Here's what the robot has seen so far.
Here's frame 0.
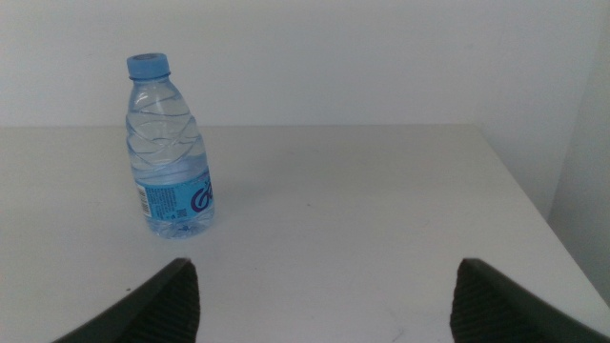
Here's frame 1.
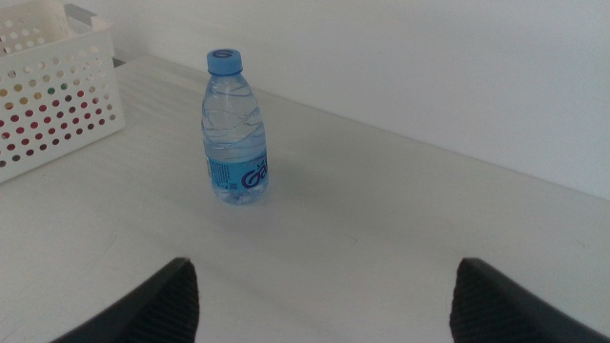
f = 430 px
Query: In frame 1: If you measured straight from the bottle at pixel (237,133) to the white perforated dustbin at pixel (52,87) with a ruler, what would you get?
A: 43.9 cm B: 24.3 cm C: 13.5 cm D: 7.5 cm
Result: B
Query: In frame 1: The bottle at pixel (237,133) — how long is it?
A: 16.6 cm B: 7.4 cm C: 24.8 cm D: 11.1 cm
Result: A
